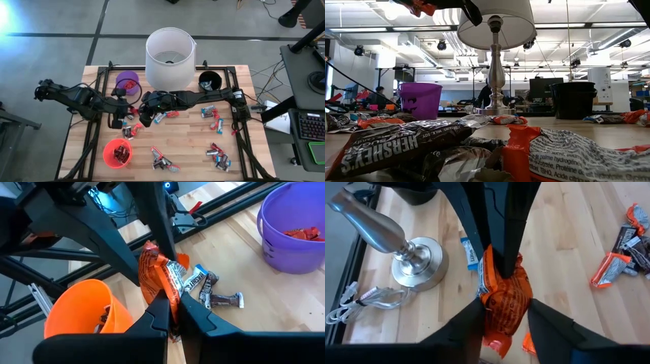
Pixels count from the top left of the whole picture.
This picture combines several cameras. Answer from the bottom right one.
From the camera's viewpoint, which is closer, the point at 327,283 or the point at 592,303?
the point at 592,303

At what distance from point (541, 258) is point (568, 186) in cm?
20.8

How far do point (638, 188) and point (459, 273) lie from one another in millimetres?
441

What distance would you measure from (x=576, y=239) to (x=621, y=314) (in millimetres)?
168

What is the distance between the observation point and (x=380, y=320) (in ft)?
1.331

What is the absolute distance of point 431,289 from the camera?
1.347 feet

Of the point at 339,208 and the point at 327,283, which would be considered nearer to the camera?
the point at 339,208

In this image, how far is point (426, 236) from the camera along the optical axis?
47.6 cm

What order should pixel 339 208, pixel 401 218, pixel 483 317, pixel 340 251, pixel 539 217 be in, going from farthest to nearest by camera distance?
pixel 340 251
pixel 401 218
pixel 539 217
pixel 339 208
pixel 483 317

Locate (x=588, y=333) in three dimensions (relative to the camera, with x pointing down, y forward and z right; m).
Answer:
(0.022, 0.064, 0.037)

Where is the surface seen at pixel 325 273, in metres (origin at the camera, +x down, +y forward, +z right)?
(0.000, 1.731, -1.541)

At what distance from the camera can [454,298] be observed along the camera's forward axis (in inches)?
15.33

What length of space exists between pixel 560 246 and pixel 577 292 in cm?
10.3

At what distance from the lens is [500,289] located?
96 mm

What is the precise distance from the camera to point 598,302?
1.067 feet

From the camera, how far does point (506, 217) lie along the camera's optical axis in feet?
0.318

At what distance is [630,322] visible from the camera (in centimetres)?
30.1
